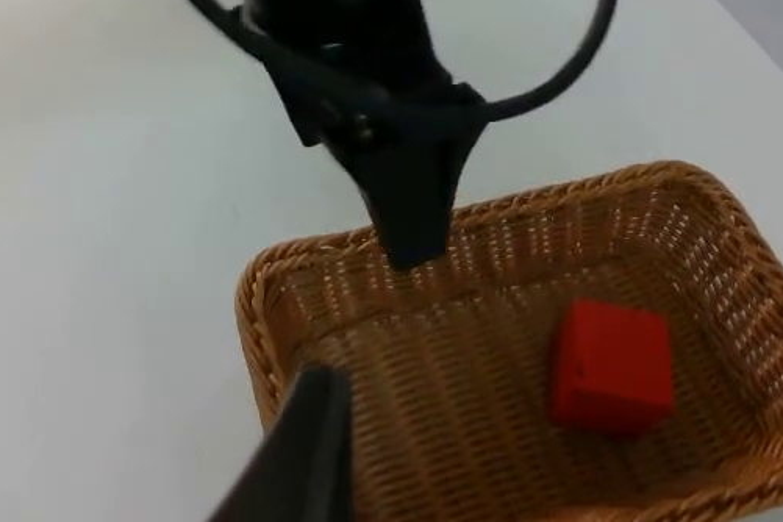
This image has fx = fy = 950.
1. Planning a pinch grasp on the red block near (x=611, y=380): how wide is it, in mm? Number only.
57
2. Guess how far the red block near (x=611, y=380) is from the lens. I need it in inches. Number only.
18.3
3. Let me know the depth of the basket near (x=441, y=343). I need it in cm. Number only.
52.5
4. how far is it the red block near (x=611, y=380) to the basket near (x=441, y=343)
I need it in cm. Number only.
9.7
